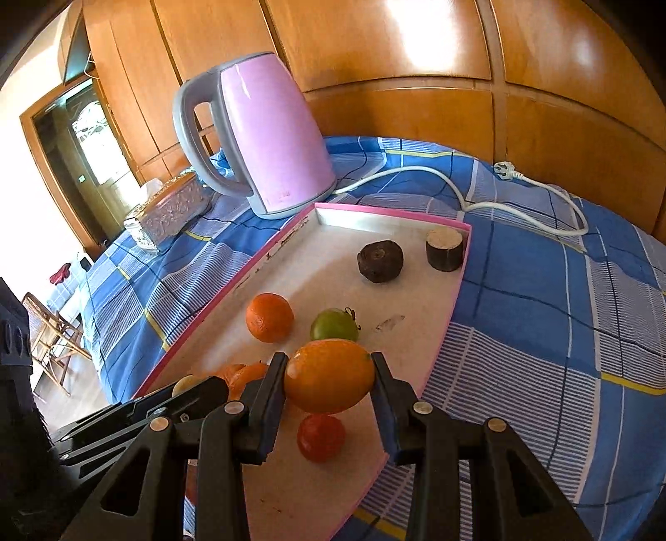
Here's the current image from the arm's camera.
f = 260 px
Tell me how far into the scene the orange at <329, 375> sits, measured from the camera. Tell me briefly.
The orange at <329, 375> sits 3.7 in from the camera.

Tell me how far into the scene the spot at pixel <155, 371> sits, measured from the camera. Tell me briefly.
The spot at pixel <155, 371> sits 7.0 in from the camera.

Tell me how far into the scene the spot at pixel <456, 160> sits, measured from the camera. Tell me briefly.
The spot at pixel <456, 160> sits 13.1 in from the camera.

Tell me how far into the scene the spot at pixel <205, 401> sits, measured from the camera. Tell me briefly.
The spot at pixel <205, 401> sits 4.7 in from the camera.

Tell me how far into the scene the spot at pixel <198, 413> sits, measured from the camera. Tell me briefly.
The spot at pixel <198, 413> sits 4.4 in from the camera.

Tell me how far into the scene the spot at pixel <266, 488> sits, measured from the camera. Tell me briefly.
The spot at pixel <266, 488> sits 4.9 in from the camera.

